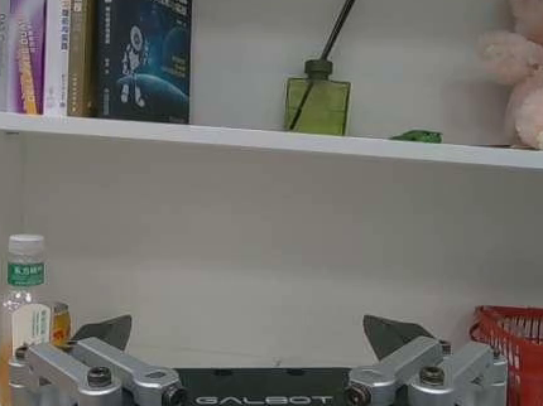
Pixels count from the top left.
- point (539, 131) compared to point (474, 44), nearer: Point (539, 131)
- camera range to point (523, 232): 79.2 centimeters
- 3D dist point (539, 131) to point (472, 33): 23.3 centimeters
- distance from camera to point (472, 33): 76.0 centimeters
